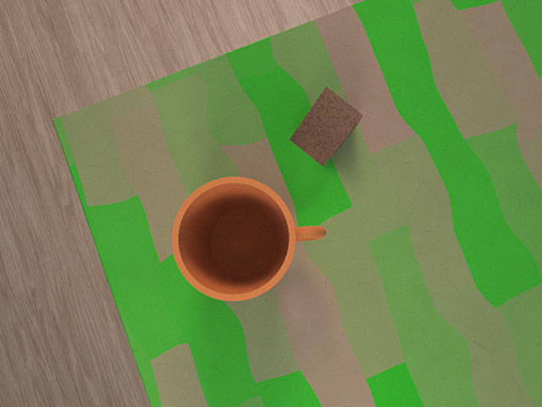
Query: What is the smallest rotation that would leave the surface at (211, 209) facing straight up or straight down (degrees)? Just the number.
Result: 85
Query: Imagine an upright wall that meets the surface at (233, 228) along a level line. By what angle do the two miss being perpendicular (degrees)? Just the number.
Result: 0
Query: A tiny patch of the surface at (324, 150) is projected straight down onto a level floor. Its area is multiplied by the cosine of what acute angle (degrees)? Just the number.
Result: 38
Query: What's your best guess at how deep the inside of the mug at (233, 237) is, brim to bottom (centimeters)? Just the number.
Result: 10.6
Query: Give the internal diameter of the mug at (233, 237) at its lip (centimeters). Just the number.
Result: 8.2
